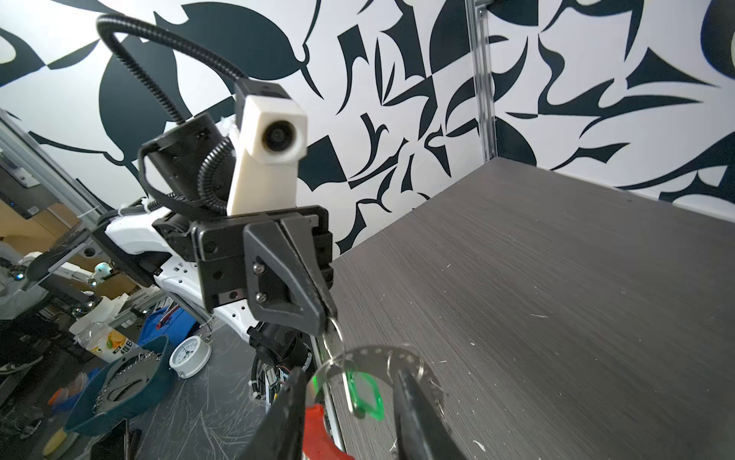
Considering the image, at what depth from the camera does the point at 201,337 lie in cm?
73.6

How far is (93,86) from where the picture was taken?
0.504 m

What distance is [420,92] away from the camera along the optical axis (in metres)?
0.721

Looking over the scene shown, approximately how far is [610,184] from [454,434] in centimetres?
61.9

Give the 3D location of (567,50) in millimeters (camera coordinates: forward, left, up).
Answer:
(541, -457, 359)

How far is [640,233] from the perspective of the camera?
18.10 inches

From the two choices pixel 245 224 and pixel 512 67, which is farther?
pixel 512 67

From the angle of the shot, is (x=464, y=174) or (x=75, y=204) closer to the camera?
(x=75, y=204)

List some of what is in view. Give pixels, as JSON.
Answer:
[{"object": "keyring", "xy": [382, 353]}]

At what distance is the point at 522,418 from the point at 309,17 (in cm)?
78.2

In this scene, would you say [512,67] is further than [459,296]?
Yes

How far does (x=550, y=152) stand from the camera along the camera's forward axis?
67.9 cm

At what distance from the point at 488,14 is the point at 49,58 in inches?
37.24

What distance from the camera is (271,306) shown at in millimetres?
174

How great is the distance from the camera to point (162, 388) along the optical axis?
61.9 cm

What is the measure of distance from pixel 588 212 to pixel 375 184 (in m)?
0.503

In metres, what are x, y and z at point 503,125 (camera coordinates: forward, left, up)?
(0.774, -0.461, 0.303)

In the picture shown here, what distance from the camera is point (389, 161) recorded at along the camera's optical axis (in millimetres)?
776
